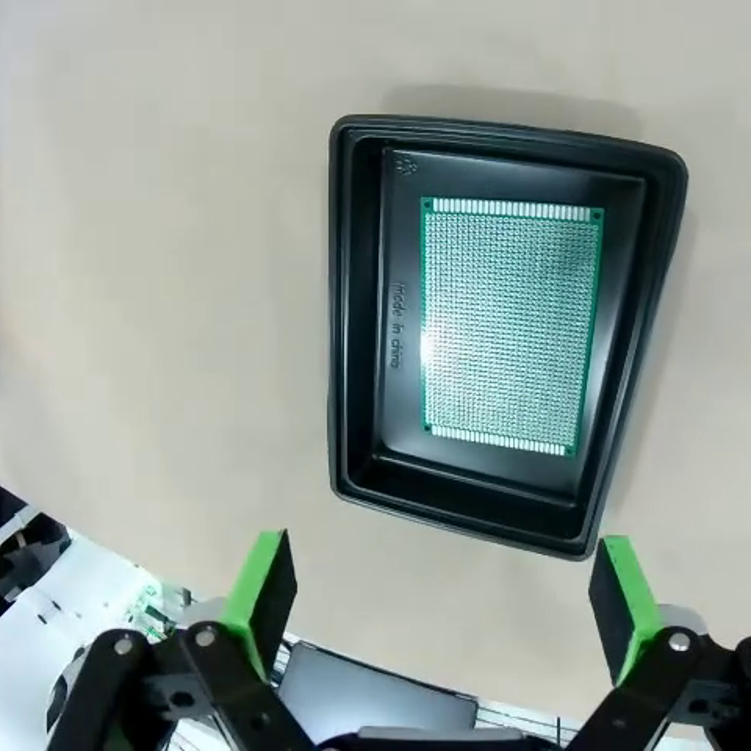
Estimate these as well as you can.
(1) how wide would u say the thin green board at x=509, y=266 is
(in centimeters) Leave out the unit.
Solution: 7.9
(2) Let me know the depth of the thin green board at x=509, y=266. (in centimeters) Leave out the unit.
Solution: 24.0
